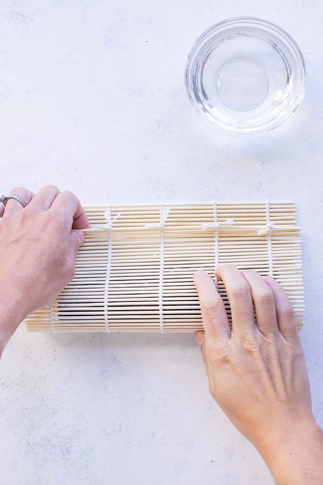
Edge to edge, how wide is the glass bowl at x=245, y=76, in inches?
4.1 inches.
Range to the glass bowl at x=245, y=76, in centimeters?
51.7 centimeters.
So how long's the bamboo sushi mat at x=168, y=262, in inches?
9.3 inches.
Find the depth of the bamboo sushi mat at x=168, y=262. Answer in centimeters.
48.7 centimeters.
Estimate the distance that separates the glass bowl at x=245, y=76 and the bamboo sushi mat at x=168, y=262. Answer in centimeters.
17.9 centimeters.
